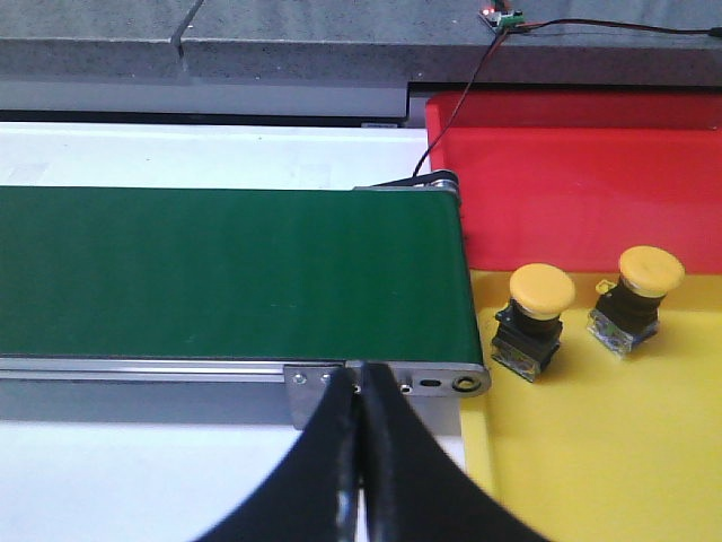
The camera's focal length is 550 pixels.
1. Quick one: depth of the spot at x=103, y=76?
0.56 m
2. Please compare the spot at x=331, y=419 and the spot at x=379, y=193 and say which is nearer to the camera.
The spot at x=331, y=419
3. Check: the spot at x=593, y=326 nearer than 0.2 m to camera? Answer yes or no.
No
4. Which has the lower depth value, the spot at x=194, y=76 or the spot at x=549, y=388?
The spot at x=549, y=388
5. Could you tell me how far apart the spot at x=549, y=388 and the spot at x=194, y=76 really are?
0.44 m
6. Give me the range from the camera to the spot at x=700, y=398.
0.37 m
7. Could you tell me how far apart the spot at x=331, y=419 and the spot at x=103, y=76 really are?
0.57 m
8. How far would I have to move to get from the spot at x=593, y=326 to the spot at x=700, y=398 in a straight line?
0.08 m
